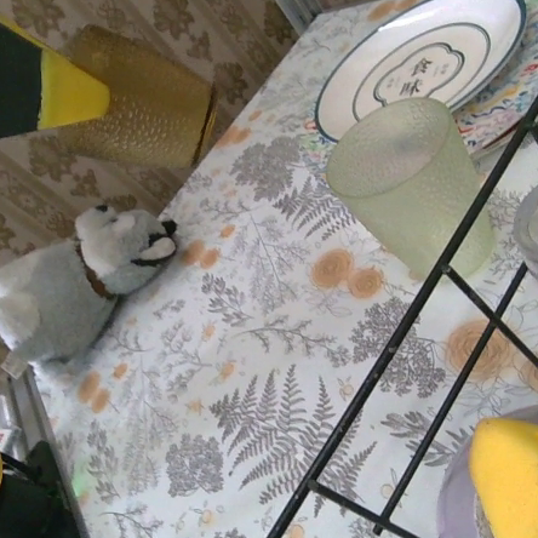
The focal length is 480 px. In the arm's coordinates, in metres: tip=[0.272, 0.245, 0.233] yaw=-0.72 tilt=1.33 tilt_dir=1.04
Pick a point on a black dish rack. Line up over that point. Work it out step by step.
Black dish rack: at (310, 484)
Where the gripper would land: below the picture
Offset right in the picture ≈ -0.039 m
Offset up in the picture ≈ 0.035 m
Picture right, in the arm's axes = (cos(yaw), sin(yaw)) = (cos(-0.72), sin(-0.72)) = (0.752, -0.659)
Picture up, in the arm's axes = (-sin(yaw), cos(yaw)) = (0.659, 0.752)
Move = offset right · picture right + offset up · picture up = -0.039 · (0.752, -0.659) + 0.035 · (0.659, 0.752) = (-0.006, 0.052) m
Goal = tip + move = (0.272, 0.245) + (-0.006, 0.052) = (0.266, 0.297) m
Length of the move = √((-0.006)² + 0.052²) = 0.052 m
Lined up to begin with (within 0.02 m)? 0.052 ≥ 0.02, so no
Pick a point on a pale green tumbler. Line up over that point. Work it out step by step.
Pale green tumbler: at (401, 171)
Where the gripper would land: below the picture
Offset right in the picture ≈ 0.045 m
Offset up in the picture ≈ 0.182 m
Picture right, in the arm's axes = (cos(yaw), sin(yaw)) = (cos(-0.72), sin(-0.72)) = (0.752, -0.659)
Picture up, in the arm's axes = (-sin(yaw), cos(yaw)) = (0.659, 0.752)
Move = offset right · picture right + offset up · picture up = 0.045 · (0.752, -0.659) + 0.182 · (0.659, 0.752) = (0.154, 0.107) m
Goal = tip + move = (0.272, 0.245) + (0.154, 0.107) = (0.426, 0.352) m
Length of the move = √(0.154² + 0.107²) = 0.188 m
Lined up to begin with (within 0.02 m)? 0.188 ≥ 0.02, so no
